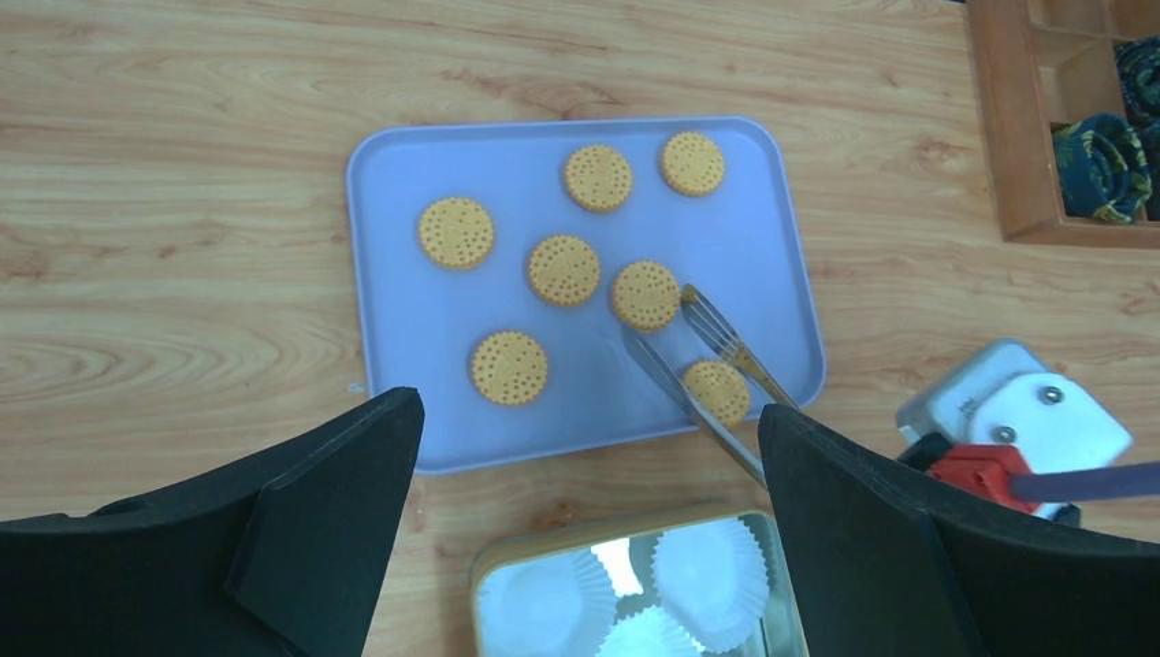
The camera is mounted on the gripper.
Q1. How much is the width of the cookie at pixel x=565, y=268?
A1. About 4.8 cm.

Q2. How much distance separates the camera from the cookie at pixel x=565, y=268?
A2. About 39.3 cm.

